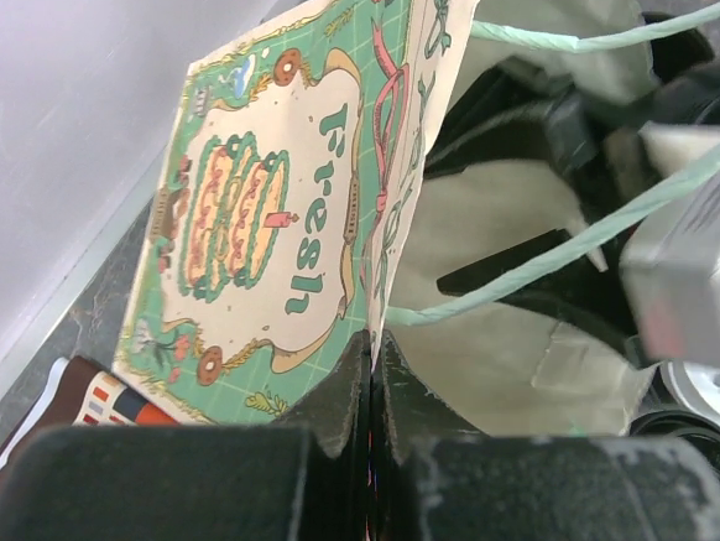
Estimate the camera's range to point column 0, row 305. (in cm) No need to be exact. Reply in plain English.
I'd estimate 42 cm.
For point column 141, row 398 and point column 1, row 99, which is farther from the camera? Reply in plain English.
That's point column 141, row 398.
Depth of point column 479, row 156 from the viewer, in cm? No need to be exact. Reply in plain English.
Estimated at 20 cm.
